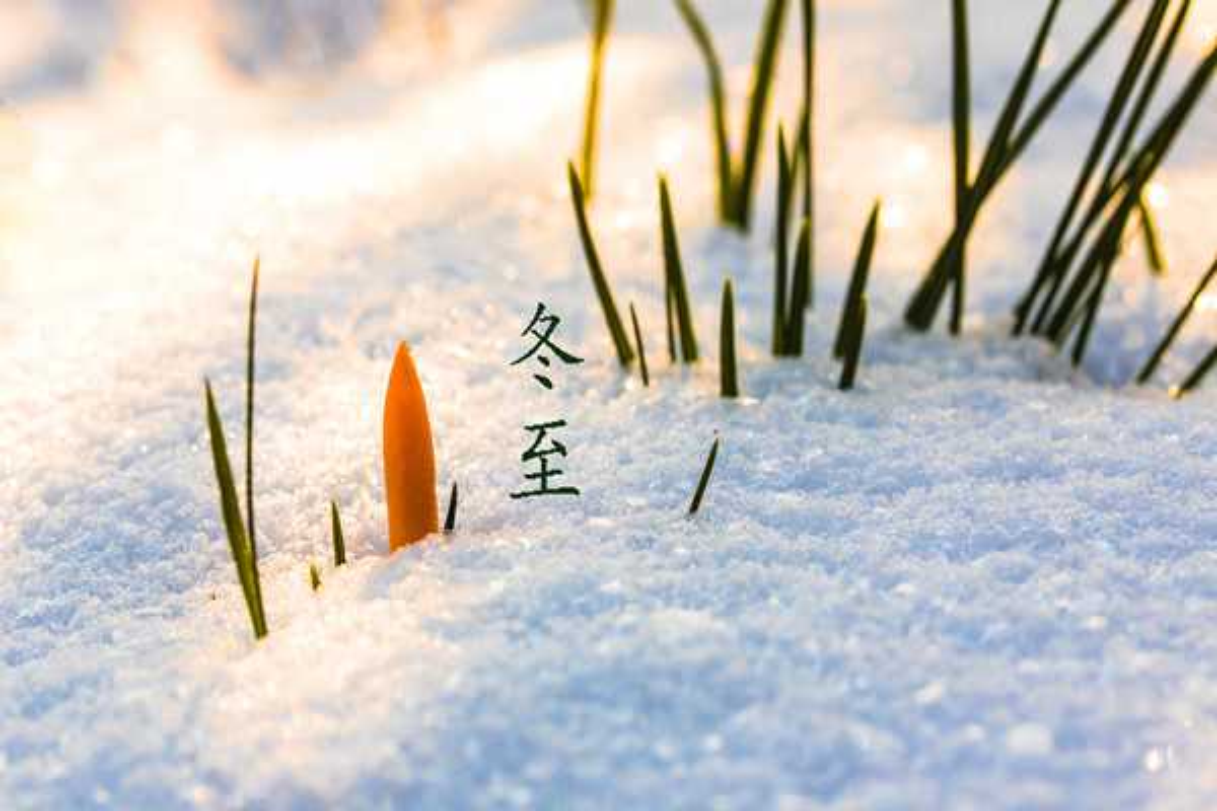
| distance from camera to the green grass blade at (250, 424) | 305 millimeters |
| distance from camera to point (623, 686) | 303 millimeters |
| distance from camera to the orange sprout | 331 millimeters |
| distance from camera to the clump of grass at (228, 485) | 314 millimeters |
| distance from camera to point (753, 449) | 377 millimeters |
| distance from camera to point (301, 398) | 413 millimeters |
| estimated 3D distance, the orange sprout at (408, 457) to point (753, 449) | 77 millimeters |
